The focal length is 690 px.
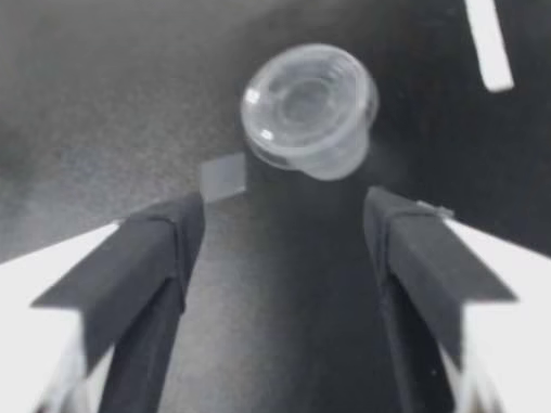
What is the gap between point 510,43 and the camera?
24.9 centimetres

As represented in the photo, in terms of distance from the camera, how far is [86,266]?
0.083 meters

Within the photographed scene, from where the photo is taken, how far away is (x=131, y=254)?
0.088m

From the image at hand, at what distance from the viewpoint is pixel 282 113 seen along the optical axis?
236 mm

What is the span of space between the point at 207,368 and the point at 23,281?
16.3 cm

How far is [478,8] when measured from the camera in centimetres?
26.1

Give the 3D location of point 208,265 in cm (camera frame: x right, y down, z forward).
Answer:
(-2.4, 2.1, 25.2)

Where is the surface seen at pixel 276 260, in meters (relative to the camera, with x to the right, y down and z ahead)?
(0.000, 0.019, 0.242)

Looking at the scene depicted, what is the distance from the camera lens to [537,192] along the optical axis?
221 mm

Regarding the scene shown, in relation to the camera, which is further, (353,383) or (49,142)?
(49,142)

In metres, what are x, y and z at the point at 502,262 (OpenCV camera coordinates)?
(0.026, 0.007, 0.080)

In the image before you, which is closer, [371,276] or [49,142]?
[371,276]

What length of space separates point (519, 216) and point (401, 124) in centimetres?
5.4

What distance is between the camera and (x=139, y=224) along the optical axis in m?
0.101

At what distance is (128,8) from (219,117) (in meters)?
0.097

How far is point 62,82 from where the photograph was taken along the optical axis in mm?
327

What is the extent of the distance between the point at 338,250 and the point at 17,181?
15.7 centimetres

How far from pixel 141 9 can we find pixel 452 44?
0.505 feet

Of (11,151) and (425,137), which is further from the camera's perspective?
(11,151)

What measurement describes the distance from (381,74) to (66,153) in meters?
0.141

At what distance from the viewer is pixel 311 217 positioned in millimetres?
245
